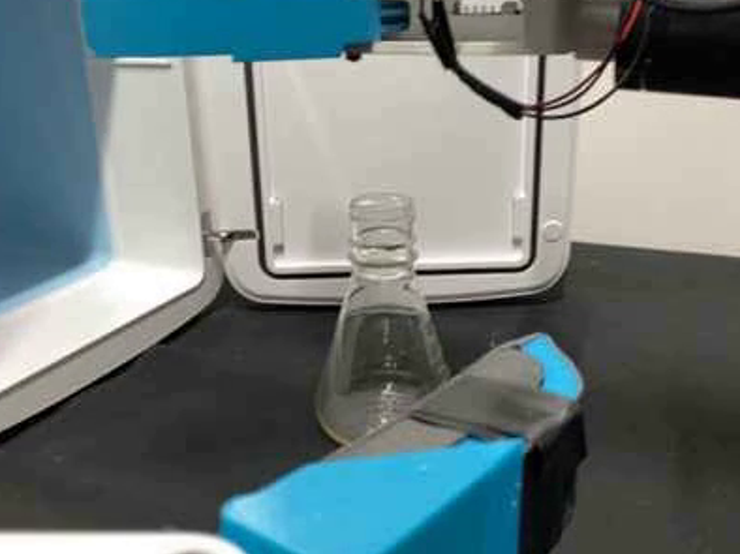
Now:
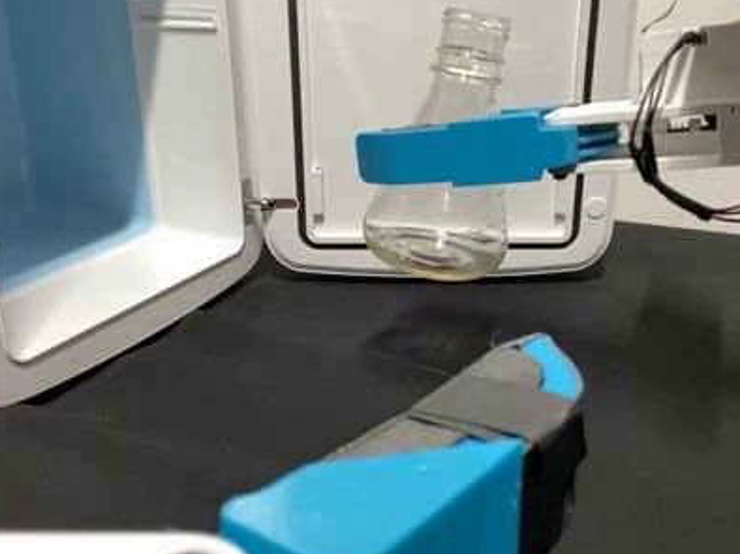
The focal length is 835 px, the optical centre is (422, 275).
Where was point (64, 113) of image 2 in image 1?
[19, 150]
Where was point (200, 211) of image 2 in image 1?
[158, 244]
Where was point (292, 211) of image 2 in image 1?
[251, 242]
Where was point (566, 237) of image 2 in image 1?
[524, 261]
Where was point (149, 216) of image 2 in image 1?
[107, 251]
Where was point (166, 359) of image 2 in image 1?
[124, 396]
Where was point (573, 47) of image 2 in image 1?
[524, 76]
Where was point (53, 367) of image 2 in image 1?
[8, 408]
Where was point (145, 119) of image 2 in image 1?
[101, 154]
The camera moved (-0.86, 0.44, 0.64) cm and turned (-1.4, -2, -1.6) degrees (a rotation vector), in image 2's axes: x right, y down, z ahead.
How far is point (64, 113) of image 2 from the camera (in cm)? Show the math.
In image 1: (19, 150)
Lens distortion: small
Without the rotation = (19, 150) rotated by (1.4, 2, 1.6) degrees = (57, 121)
Disparity in y = 121 - 113 = 8 px, too small to triangulate
Depth by eye ≈ 67.5 cm
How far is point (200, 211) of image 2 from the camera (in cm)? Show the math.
In image 1: (158, 244)
Lens distortion: small
Without the rotation = (158, 244) rotated by (1.4, 2, 1.6) degrees = (191, 217)
Disparity in x = 191 - 200 = -9 px, too small to triangulate
Depth by eye ≈ 64.5 cm
